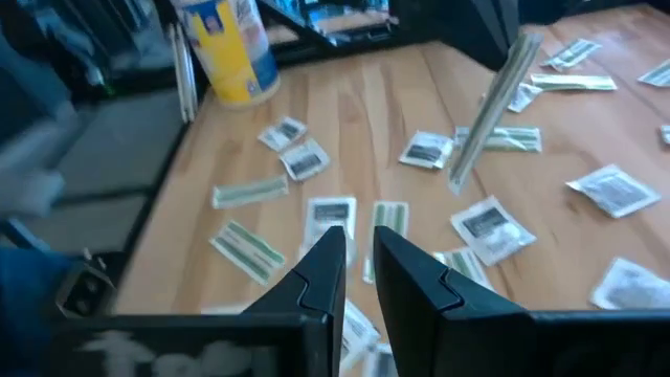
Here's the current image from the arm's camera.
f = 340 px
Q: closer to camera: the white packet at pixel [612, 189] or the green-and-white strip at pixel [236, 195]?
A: The white packet.
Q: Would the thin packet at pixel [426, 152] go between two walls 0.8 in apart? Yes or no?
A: No.
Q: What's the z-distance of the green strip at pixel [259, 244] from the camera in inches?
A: 13.7 in.
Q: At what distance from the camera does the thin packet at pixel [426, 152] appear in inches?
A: 15.5 in.
